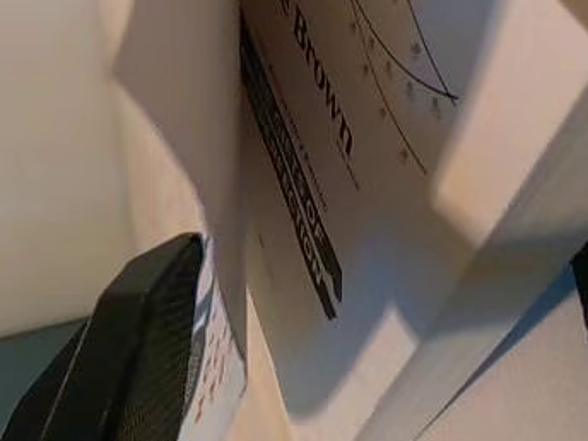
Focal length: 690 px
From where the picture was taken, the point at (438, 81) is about 9.3 cm away.
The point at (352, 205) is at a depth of 10.4 cm.
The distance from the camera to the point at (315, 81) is 10.8 cm.
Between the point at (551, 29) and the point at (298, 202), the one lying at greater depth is the point at (298, 202).
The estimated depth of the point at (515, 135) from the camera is 9.2 cm.
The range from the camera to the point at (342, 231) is 10.8 cm.
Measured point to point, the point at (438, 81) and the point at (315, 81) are 2.3 cm apart.
